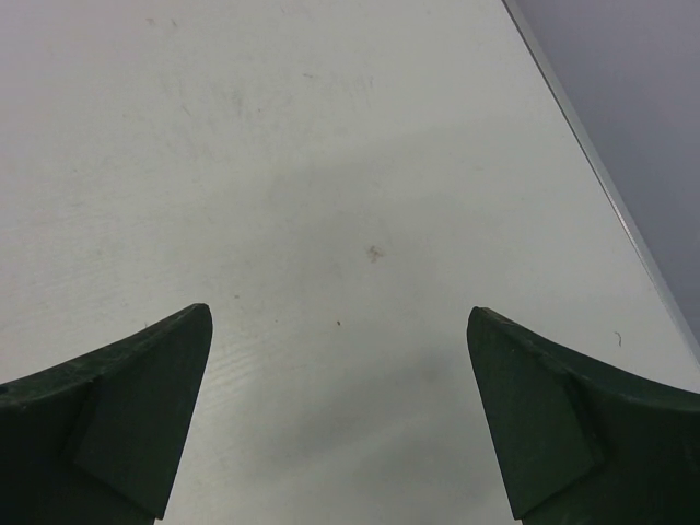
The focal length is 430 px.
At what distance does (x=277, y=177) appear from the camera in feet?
0.93

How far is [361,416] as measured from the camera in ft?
0.82

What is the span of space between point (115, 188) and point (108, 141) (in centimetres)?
3.4

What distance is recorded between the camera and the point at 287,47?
0.31 m

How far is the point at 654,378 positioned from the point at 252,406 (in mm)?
258

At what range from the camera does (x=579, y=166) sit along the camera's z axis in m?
0.32

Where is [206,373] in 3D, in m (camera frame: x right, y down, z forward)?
(-0.081, 0.064, 0.245)

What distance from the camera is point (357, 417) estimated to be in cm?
24.9

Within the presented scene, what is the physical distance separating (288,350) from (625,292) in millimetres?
231

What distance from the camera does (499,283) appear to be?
0.28m

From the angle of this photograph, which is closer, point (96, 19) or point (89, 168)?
point (89, 168)

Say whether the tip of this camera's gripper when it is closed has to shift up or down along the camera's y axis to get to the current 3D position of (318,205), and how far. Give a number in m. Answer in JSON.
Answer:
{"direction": "up", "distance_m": 0.055}

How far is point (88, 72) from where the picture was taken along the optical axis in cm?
28.7

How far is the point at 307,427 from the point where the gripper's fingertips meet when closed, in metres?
0.12

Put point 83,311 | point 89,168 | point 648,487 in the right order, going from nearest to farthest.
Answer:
point 648,487, point 83,311, point 89,168

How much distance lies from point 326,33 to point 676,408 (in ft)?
1.08

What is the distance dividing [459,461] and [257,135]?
241 mm

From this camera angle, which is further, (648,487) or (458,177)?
(458,177)

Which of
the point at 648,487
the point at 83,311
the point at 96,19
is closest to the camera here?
the point at 648,487

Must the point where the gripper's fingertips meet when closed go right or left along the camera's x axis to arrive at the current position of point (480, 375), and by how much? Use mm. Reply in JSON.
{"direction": "right", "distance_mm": 45}

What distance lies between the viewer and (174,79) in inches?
11.58

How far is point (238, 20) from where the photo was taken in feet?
1.03

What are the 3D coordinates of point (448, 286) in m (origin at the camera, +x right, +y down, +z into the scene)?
(0.065, 0.016, 0.278)

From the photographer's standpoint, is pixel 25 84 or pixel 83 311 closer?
pixel 83 311

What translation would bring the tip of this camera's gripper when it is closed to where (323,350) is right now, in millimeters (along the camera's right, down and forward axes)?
(-12, 35, 108)

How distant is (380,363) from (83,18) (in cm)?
31.2

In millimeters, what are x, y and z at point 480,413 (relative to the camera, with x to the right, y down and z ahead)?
(80, 92, 258)
